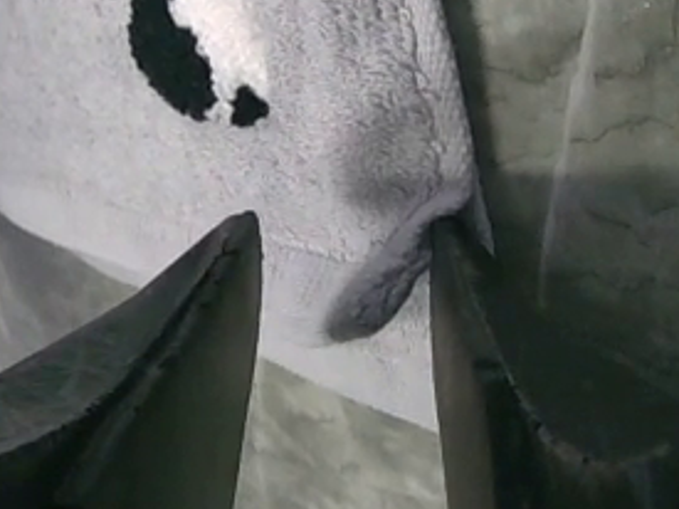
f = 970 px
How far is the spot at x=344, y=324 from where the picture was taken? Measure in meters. 0.178 meters
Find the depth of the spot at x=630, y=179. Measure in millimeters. 118 millimeters
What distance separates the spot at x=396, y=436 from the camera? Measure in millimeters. 198 millimeters
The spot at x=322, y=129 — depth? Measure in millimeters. 155 millimeters
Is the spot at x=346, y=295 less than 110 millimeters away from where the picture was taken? no
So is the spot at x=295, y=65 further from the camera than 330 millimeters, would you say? no
